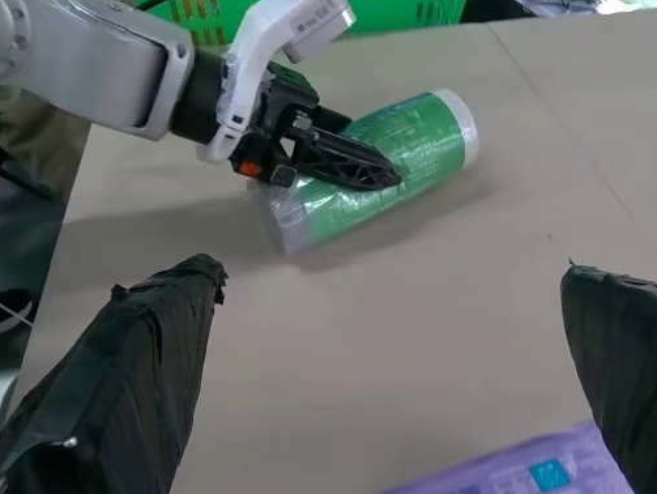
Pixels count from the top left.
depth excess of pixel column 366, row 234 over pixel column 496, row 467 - 15 centimetres
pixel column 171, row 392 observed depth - 8 centimetres
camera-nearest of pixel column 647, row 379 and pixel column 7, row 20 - pixel column 647, row 379
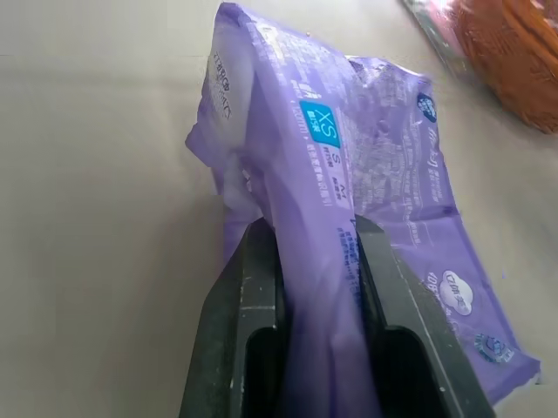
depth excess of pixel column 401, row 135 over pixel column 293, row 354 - 8 centimetres
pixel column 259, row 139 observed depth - 8 centimetres
